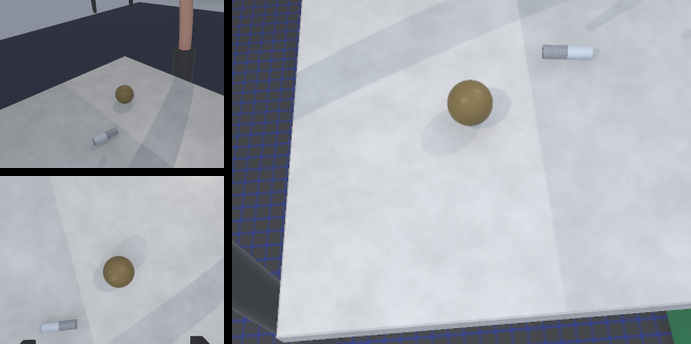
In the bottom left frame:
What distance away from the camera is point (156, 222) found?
0.39 metres

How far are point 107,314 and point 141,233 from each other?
0.17 meters

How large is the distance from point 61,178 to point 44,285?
20.4cm

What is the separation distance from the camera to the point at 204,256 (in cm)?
39.4

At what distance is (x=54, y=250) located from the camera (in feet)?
1.30

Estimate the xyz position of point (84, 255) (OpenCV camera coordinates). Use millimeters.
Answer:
(-53, -9, 398)

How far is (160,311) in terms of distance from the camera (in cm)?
41.3

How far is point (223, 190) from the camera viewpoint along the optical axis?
374mm

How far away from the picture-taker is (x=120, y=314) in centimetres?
41.5

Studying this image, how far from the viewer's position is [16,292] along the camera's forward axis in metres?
0.41

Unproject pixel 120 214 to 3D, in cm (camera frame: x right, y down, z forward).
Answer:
(1.5, -8.4, 38.5)

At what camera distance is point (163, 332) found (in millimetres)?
419

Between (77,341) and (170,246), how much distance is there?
264 mm

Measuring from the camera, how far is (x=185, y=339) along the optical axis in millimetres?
421

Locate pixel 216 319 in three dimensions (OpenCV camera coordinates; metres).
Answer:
(0.209, 0.119, 0.413)
